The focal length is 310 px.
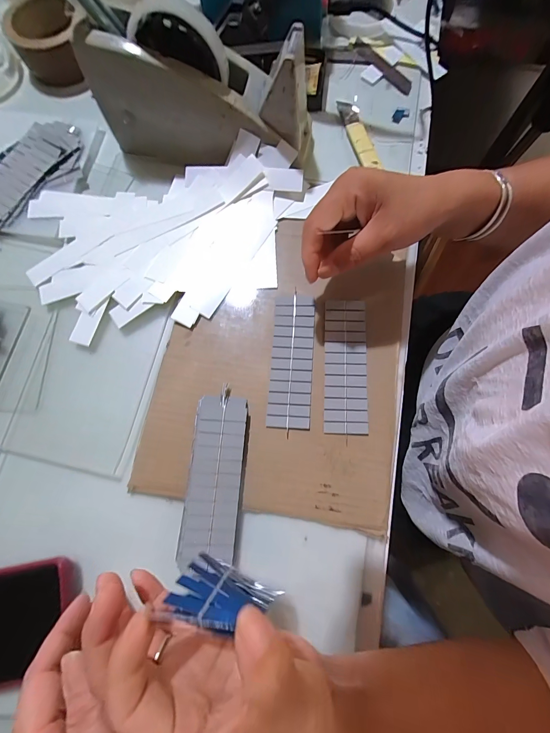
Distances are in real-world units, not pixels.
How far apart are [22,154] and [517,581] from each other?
63.6 cm

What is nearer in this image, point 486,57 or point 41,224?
point 41,224

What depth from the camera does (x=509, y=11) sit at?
0.554 meters

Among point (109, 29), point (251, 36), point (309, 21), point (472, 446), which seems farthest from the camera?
point (309, 21)

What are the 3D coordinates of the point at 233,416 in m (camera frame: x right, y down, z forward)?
(-0.036, 0.044, 0.272)

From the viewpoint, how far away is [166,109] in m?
0.306

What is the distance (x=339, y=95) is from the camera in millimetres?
366

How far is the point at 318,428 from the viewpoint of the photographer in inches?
10.89

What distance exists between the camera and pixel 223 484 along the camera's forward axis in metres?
0.260

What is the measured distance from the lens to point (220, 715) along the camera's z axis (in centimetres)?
14.5

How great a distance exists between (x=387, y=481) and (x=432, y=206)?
222 mm

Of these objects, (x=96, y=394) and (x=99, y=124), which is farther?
(x=99, y=124)

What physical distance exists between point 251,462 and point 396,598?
66.2cm

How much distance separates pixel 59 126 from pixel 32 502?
16.11 inches

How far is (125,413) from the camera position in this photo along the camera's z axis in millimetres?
295

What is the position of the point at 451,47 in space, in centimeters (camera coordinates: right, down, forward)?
(32.4, -58.4, 54.6)

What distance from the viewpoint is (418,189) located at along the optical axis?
212mm

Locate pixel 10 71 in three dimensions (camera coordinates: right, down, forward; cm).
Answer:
(-33.5, -37.4, 39.5)

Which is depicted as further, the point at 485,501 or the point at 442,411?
the point at 442,411

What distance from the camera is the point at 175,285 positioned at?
12.16 inches

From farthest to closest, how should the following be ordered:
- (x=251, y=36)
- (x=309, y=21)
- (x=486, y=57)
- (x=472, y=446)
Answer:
(x=486, y=57) > (x=309, y=21) > (x=251, y=36) > (x=472, y=446)

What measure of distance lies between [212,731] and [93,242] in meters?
0.384

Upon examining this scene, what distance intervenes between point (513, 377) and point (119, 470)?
33.3 cm
